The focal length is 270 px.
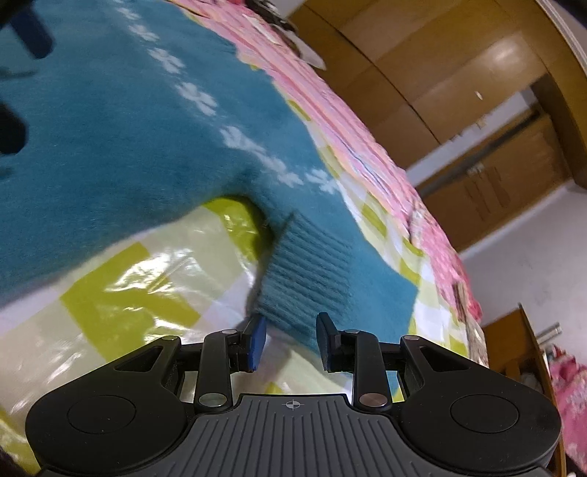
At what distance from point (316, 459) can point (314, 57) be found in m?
1.65

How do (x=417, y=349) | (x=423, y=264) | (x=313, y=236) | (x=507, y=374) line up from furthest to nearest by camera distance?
(x=507, y=374) > (x=423, y=264) > (x=313, y=236) > (x=417, y=349)

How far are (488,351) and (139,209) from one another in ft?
5.02

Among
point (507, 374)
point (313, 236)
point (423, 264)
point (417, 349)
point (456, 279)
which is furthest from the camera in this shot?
point (507, 374)

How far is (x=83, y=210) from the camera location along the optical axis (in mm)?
95

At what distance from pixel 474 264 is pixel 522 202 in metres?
0.90

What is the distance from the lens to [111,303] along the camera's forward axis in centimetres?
10.7

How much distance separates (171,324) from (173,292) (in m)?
0.02

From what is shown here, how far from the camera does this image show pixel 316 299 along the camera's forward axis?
0.17 metres

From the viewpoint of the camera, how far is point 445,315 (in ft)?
1.60

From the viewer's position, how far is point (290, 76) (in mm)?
625

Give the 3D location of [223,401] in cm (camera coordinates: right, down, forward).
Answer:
(-1.6, 3.4, 5.4)

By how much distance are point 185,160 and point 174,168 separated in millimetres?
13

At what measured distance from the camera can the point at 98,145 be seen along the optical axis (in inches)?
4.66

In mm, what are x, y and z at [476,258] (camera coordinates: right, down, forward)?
(1977, 54, 2504)

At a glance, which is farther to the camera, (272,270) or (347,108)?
(347,108)

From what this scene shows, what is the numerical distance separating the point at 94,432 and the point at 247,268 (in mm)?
146

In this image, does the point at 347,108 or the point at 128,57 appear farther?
the point at 347,108

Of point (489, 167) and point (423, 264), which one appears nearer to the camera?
point (423, 264)

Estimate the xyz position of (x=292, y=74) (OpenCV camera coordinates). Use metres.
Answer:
(-0.005, -0.508, 0.662)

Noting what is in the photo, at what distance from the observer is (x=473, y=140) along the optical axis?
2.08 metres

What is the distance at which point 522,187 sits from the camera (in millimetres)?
2014

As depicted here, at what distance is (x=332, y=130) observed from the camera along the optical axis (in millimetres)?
581
